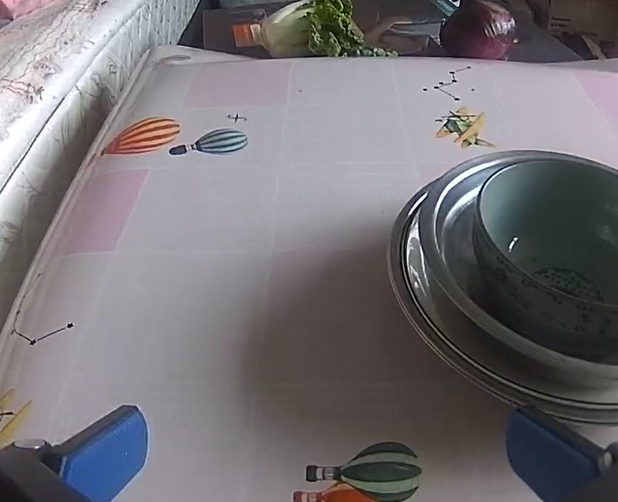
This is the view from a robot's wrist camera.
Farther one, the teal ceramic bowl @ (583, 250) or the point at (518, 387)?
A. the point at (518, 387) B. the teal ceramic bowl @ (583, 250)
B
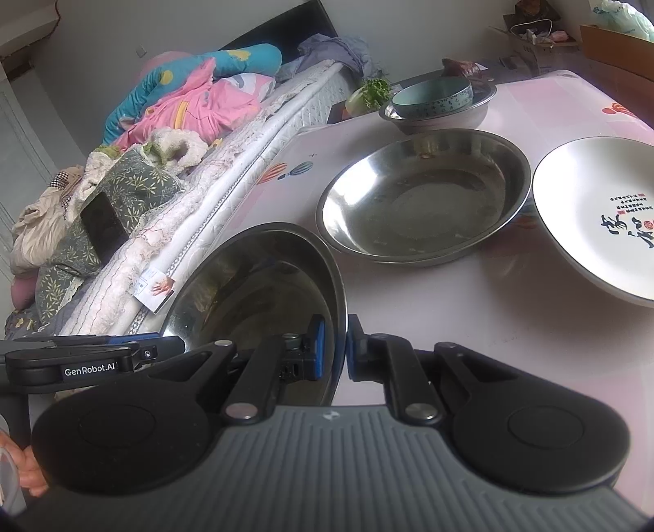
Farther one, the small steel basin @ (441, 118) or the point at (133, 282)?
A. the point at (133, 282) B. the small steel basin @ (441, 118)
A
